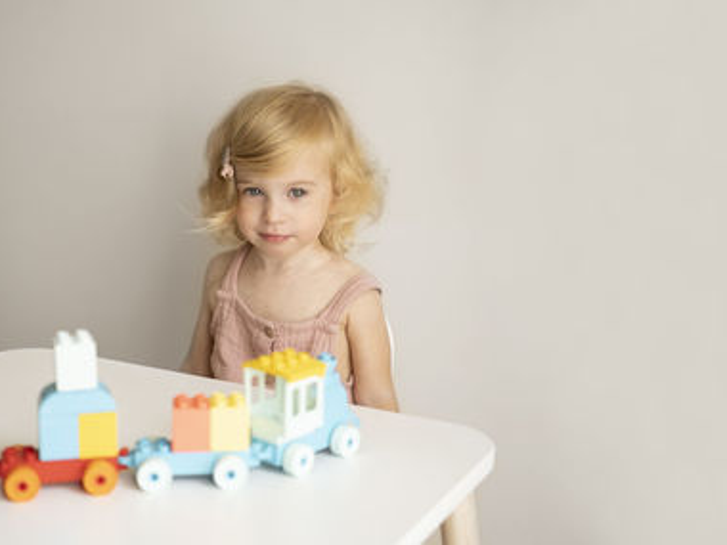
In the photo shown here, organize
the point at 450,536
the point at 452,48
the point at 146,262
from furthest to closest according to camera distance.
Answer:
the point at 146,262
the point at 452,48
the point at 450,536

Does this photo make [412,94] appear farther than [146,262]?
No

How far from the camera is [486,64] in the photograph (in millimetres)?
1135

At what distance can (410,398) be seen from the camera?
129 cm

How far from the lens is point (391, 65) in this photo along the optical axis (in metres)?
1.20

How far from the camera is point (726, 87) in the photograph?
990 millimetres

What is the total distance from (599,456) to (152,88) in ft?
2.60

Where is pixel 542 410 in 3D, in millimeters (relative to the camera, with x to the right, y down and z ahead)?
(221, 170, 1197)

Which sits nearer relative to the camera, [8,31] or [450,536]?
[450,536]

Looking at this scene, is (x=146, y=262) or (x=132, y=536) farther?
(x=146, y=262)

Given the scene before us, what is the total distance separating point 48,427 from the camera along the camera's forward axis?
756mm

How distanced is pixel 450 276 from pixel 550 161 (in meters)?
0.20

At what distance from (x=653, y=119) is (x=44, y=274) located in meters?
1.00

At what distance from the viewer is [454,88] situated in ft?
3.81

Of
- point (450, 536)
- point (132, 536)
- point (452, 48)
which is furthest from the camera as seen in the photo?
point (452, 48)

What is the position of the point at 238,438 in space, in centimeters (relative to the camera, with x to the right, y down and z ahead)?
(-10, 13, 78)

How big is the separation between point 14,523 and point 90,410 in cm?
10

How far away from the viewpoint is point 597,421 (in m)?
1.15

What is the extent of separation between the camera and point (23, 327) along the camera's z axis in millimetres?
1641

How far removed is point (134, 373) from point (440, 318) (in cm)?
41

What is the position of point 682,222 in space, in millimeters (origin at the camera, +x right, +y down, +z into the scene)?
(345, -54, 1044)

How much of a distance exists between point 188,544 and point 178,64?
0.84 m

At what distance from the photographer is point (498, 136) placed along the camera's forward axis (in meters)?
1.15
